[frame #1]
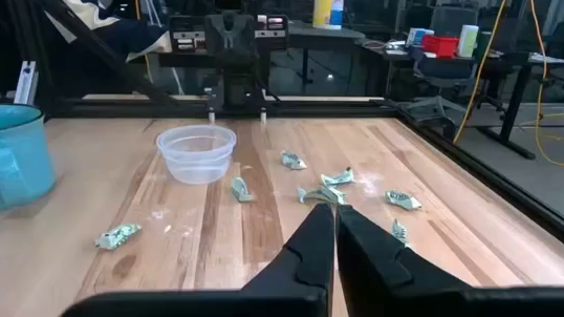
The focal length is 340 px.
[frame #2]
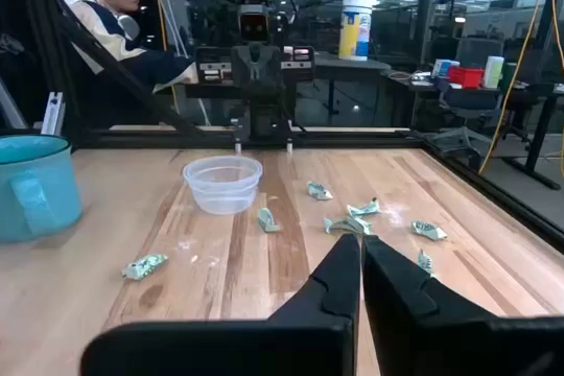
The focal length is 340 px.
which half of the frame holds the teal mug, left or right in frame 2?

left

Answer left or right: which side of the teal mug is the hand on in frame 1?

right

